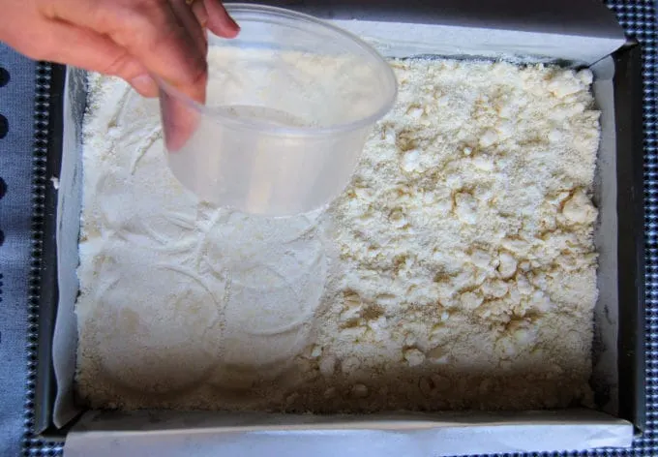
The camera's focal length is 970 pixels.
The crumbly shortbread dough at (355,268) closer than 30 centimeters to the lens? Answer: Nope.
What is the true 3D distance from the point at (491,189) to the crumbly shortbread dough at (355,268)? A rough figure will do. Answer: Approximately 10 centimeters.
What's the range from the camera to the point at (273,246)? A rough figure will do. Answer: Depth: 58 centimeters.
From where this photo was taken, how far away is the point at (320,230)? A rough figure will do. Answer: I'd say 58 centimeters.
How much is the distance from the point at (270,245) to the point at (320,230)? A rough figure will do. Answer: ~3 centimeters
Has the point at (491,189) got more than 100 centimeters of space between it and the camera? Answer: Nope.
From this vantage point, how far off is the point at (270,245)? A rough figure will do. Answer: 58 centimeters.
